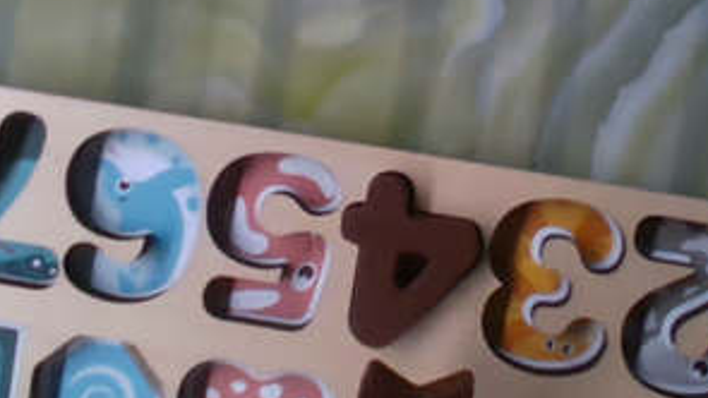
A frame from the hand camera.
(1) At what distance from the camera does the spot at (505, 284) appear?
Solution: The picture puts the spot at (505, 284) at a depth of 0.298 metres.
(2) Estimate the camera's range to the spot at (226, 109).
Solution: Relative to the camera, the spot at (226, 109) sits at a depth of 0.308 metres.
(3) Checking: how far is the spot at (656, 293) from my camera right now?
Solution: In camera coordinates, the spot at (656, 293) has a depth of 0.293 metres.
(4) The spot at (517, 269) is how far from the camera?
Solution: The z-distance from the camera to the spot at (517, 269) is 0.297 metres.
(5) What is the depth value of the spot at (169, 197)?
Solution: The camera is separated from the spot at (169, 197) by 0.308 metres.
